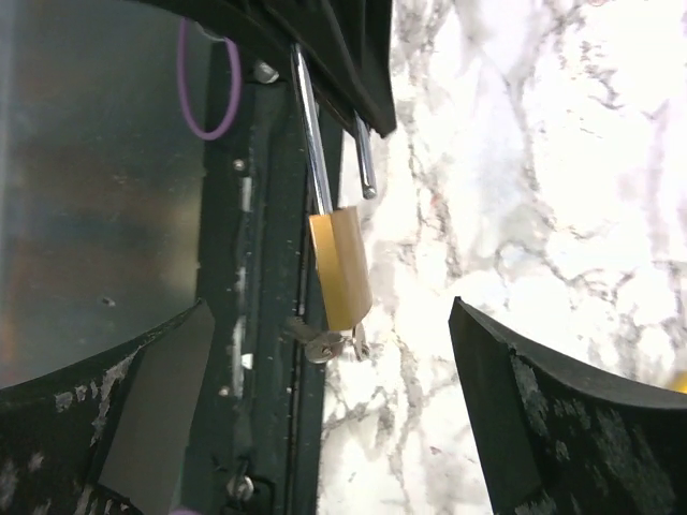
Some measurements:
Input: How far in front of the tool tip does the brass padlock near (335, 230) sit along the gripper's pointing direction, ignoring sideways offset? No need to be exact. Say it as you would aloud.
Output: three centimetres
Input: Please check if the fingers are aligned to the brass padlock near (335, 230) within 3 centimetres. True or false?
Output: true
